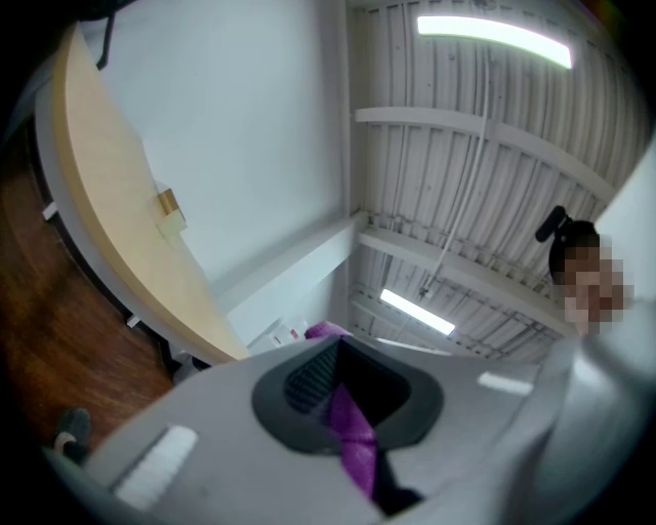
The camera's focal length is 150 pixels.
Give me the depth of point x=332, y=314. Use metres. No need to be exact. Roughly 3.3 meters.
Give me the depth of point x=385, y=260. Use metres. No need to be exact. Roughly 2.6 meters.
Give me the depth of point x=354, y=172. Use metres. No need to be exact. Roughly 1.8 meters.
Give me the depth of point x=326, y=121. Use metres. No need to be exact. Roughly 1.3 meters.
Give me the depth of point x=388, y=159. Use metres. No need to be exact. Roughly 1.7 meters.
